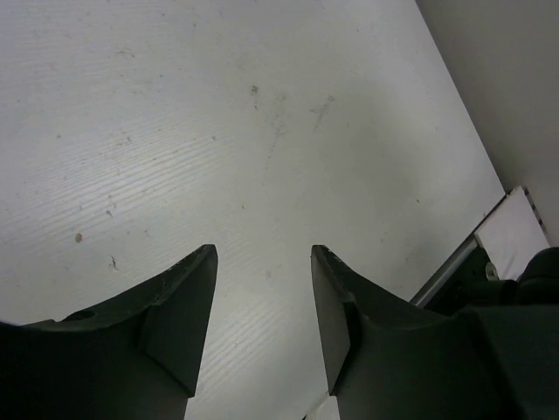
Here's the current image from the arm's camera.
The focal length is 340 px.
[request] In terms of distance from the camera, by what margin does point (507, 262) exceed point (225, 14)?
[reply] 17.0 cm
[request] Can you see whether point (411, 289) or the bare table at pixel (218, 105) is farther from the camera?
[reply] point (411, 289)
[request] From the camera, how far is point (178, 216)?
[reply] 25.9 cm
